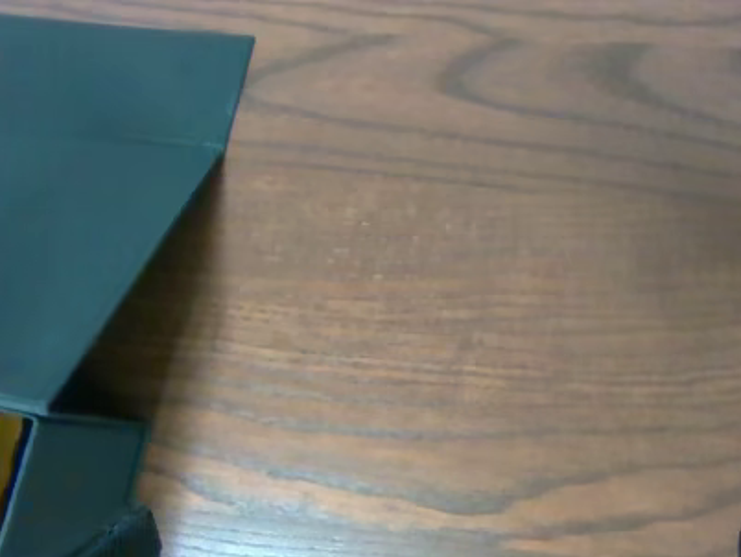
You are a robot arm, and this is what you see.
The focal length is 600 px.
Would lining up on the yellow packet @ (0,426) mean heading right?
No.
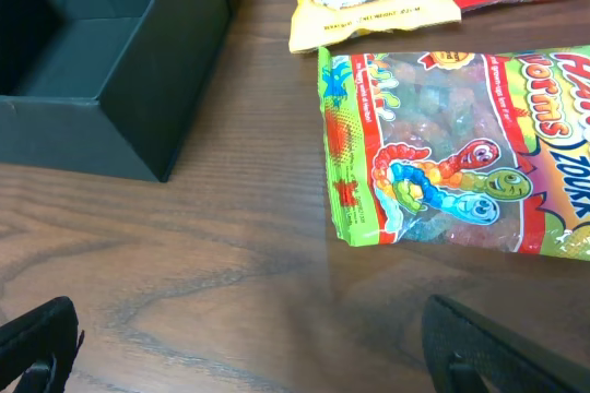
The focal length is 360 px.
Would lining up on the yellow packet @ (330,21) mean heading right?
Yes.
